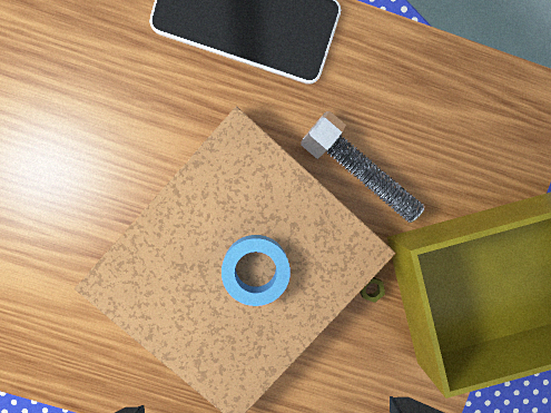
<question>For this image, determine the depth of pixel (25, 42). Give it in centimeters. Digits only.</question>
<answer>38.8</answer>
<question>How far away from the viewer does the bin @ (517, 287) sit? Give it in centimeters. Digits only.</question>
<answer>42.0</answer>
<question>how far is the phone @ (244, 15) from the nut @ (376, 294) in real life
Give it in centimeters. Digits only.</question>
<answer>25.7</answer>
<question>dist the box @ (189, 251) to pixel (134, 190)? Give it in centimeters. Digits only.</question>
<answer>7.7</answer>
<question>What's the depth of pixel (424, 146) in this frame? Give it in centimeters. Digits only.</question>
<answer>40.9</answer>
